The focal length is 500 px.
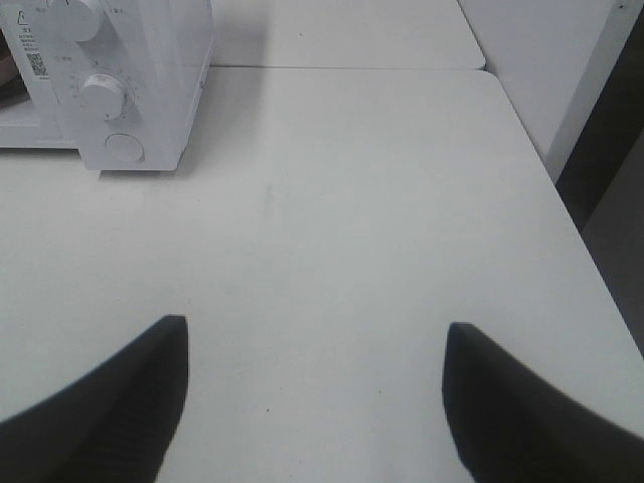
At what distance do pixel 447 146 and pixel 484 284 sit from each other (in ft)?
0.651

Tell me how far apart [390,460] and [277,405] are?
8.6 cm

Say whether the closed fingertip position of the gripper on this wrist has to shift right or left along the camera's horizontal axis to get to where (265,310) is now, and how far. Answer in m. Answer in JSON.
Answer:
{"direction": "left", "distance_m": 0.047}

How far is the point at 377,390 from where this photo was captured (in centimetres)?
36.8

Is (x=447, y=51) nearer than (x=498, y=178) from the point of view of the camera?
No

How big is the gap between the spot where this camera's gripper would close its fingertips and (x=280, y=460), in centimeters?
24.8

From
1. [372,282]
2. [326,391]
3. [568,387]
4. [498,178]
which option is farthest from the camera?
[498,178]

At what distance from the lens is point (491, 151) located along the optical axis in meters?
0.575

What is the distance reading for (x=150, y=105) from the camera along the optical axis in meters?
0.457

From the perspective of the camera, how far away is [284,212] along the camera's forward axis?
496mm

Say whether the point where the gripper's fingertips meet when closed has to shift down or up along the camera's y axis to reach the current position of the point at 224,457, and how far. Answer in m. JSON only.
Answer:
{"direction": "down", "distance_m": 0.124}

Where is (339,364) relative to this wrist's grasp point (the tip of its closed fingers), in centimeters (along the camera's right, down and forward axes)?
(1.3, 7.7, 26.1)

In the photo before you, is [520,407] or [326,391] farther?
[326,391]

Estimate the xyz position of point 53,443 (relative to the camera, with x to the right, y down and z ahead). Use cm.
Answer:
(-3.6, 2.9, 6.7)

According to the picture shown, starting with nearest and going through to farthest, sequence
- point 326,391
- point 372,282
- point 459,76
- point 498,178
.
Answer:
point 326,391, point 372,282, point 498,178, point 459,76

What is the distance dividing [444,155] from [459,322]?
0.733 ft

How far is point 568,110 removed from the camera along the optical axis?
52.8 cm

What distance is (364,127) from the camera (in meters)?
0.600

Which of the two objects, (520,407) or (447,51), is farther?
(447,51)

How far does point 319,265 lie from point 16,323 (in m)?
0.247

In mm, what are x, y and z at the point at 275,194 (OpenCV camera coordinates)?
(-48, -28, 514)

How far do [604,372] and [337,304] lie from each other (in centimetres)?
20.8

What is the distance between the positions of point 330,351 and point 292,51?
18.82 inches

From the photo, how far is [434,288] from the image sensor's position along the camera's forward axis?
435 mm

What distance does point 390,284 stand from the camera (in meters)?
0.437

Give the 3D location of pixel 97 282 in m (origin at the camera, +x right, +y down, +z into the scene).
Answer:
(-0.191, 0.051, 0.431)

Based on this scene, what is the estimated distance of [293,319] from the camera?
40.9 centimetres
